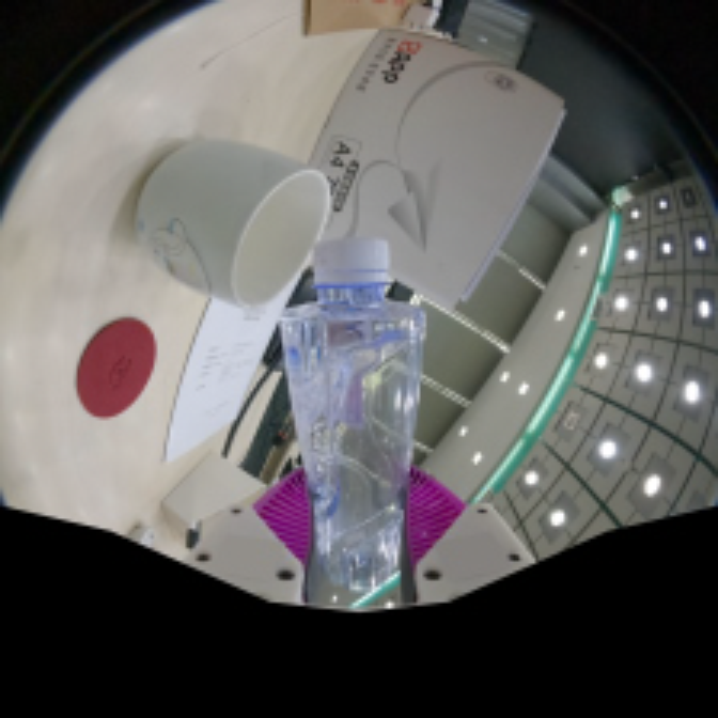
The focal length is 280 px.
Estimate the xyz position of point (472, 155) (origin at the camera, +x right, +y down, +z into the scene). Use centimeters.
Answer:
(10.5, -18.9, 19.3)

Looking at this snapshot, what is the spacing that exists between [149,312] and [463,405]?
5687 mm

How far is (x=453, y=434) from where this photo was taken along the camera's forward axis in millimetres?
5154

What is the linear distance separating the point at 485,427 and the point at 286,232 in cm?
449.9

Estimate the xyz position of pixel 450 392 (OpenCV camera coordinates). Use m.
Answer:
(1.763, 0.693, 5.302)

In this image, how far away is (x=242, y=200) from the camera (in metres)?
0.092

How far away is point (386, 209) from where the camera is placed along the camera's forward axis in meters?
0.255

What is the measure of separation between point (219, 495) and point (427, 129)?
0.567 m

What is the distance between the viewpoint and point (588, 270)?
2853 millimetres

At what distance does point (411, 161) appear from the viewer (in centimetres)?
21.9

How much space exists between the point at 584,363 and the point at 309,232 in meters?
3.400

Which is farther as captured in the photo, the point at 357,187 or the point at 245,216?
the point at 357,187

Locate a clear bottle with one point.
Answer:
[354, 402]

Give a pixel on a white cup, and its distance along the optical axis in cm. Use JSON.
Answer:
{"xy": [232, 219], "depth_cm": 9.3}

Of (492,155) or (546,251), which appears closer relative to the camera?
(492,155)

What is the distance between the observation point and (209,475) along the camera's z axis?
39.8 cm

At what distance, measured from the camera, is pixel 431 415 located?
5.531 m

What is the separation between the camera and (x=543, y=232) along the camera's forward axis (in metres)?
3.940

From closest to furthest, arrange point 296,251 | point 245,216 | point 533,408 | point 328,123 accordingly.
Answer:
point 245,216 < point 296,251 < point 328,123 < point 533,408
